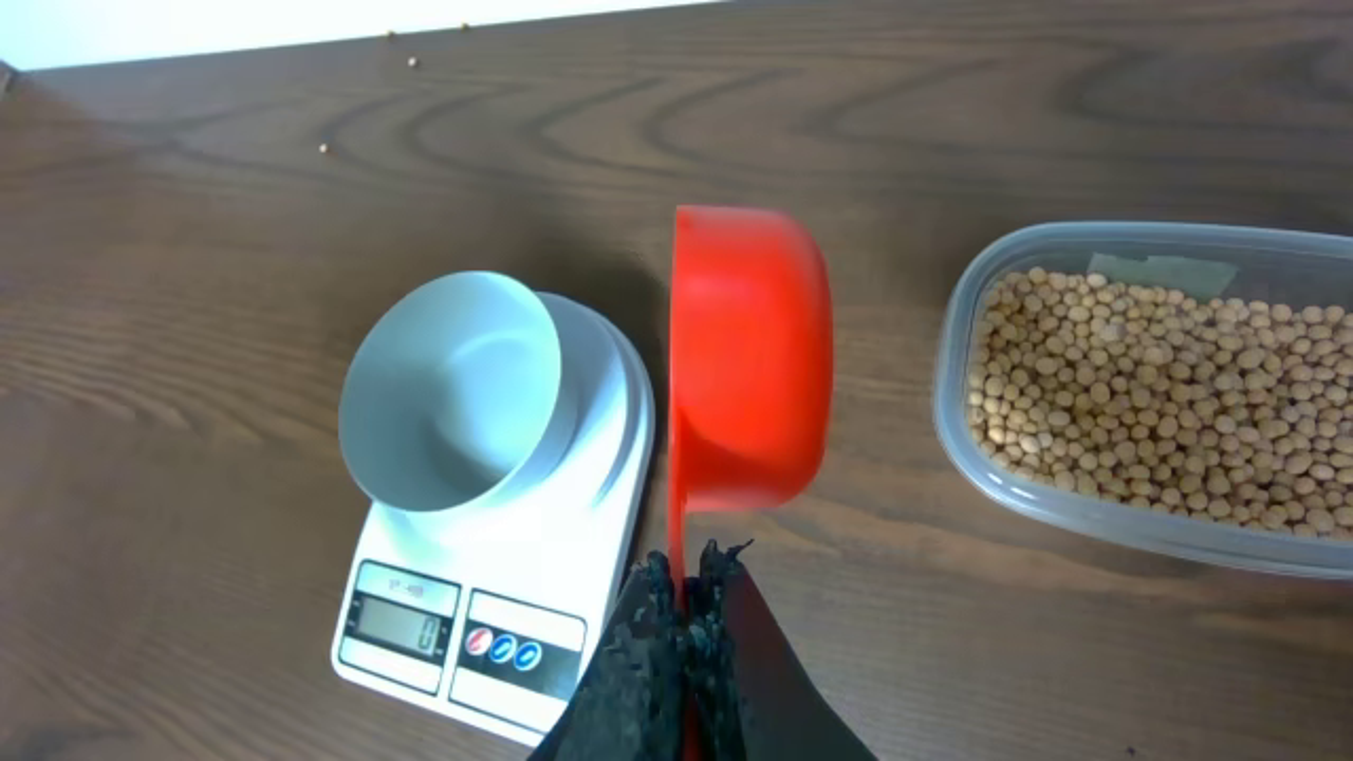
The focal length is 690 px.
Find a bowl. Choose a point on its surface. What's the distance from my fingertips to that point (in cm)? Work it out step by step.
Where the fingertips would meet: pixel (668, 629), depth ~ 9.5 cm
Bowl: pixel (457, 409), depth ~ 36.4 cm
Ahead = object depth - fingertip depth = 36.4 - 9.5 = 26.9 cm
Right of the fingertips ~ -11.2 cm
Down from the fingertips ~ -1.8 cm
Straight-line distance = sqrt(ahead**2 + right**2 + down**2) = sqrt(26.9**2 + (-11.2)**2 + (-1.8)**2) = 29.2 cm
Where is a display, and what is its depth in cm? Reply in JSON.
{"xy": [396, 624], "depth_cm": 35.5}
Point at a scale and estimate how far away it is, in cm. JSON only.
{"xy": [480, 580], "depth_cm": 34.6}
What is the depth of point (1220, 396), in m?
0.251
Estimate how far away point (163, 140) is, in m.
0.619
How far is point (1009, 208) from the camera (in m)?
0.355
